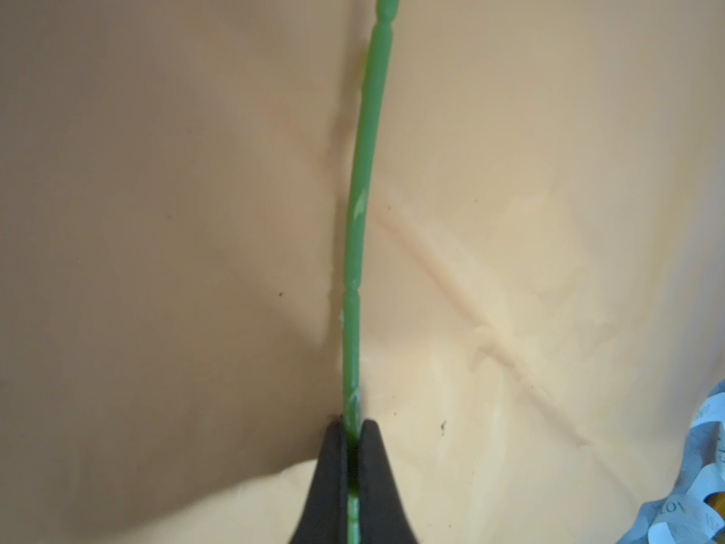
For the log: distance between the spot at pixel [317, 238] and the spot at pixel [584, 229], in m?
approximately 0.112 m

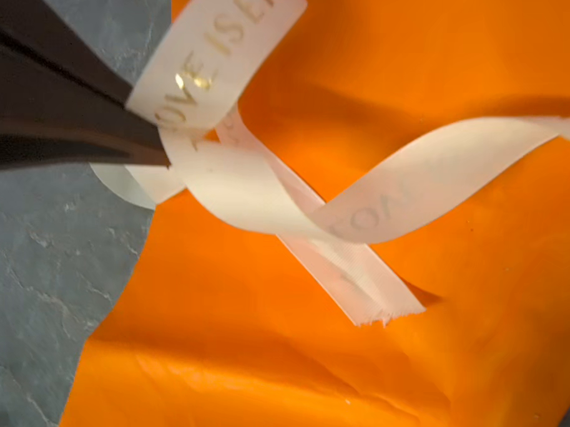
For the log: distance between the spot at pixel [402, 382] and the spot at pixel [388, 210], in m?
approximately 0.062 m

